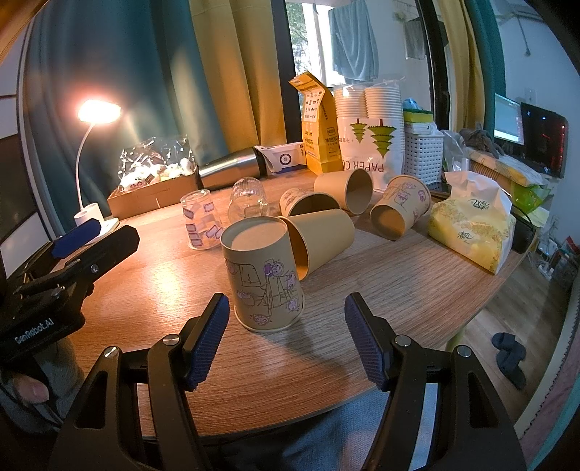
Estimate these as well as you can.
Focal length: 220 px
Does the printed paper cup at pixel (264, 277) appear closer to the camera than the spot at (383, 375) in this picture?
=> nope
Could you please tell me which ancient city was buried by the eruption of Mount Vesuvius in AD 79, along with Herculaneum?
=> That city was Pompeii.
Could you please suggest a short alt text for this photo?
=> A gripper reaches over a wooden table holding several cups and assorted household items.
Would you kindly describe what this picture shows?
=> A black gripper is poised over a round-edged wooden table with tan, flower-printed cups, some standing and some lying down, along with bags and other items, in front of curtains and a mirror.
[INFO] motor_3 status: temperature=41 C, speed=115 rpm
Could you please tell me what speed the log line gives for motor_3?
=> The logged speed is 115 rpm.
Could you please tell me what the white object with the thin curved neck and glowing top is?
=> It is a desk lamp that is switched on.
